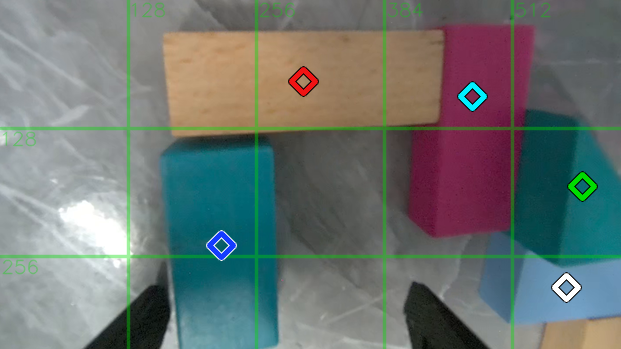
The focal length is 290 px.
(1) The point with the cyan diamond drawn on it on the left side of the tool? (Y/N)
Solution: N
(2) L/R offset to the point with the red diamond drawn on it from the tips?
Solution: right by 0.2 cm
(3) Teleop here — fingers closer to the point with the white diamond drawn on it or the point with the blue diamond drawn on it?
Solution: the point with the blue diamond drawn on it
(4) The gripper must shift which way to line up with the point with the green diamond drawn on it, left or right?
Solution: right
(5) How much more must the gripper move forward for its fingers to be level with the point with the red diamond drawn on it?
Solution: 0.9 cm
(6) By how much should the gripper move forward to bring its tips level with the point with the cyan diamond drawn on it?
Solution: 1.4 cm
